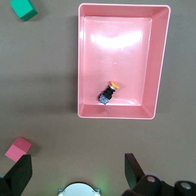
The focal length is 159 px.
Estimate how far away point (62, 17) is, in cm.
50.4
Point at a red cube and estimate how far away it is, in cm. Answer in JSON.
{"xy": [18, 148], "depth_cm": 57.9}
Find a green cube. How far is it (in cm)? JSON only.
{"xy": [23, 9], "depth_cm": 45.3}
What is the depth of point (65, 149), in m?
0.64
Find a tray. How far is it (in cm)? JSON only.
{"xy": [120, 112], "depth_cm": 53.5}
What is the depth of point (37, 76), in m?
0.56
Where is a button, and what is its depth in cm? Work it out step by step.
Location: (108, 93)
Opposite edges: (101, 102), (115, 83)
Size in the image = sqrt((115 - 101)^2 + (102 - 83)^2) = 24 px
Physical size ≈ 8.0 cm
Distance from the camera = focal length * physical size / size in the image = 159 * 8.0 / 24 = 53.0 cm
